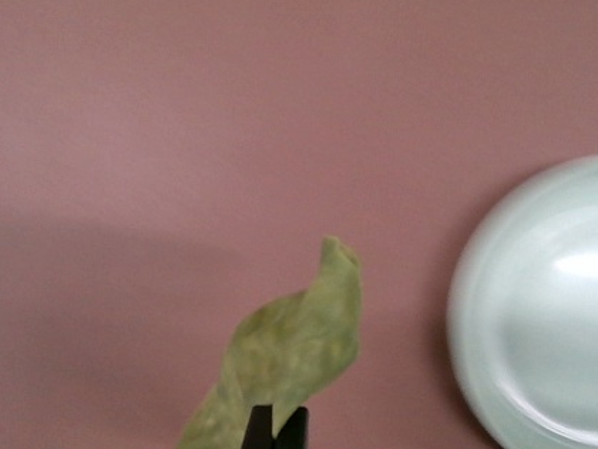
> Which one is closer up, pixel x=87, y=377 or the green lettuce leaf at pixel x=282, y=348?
Between pixel x=87, y=377 and the green lettuce leaf at pixel x=282, y=348, the lens is nearest to the green lettuce leaf at pixel x=282, y=348.
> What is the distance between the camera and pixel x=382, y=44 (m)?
The z-distance from the camera to pixel x=382, y=44 is 0.351 m.
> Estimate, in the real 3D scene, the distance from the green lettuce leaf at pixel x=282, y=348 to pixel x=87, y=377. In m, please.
The estimated distance from pixel x=87, y=377 to the green lettuce leaf at pixel x=282, y=348 is 0.243 m.
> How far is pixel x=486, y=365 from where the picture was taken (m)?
Along the camera's viewing axis, pixel x=486, y=365 is 0.322 m out.
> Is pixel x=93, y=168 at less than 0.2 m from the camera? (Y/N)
N
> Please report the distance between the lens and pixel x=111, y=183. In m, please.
In camera coordinates, pixel x=111, y=183 has a depth of 0.365 m.
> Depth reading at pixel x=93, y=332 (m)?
By my estimate, pixel x=93, y=332 is 0.364 m from the camera.
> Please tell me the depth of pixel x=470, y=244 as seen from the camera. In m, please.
From the lens, pixel x=470, y=244 is about 0.341 m away.
